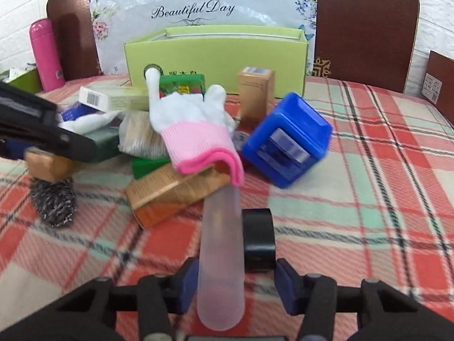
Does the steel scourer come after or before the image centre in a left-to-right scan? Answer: before
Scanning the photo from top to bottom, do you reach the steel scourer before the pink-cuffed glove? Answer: no
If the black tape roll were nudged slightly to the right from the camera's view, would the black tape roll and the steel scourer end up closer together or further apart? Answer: further apart
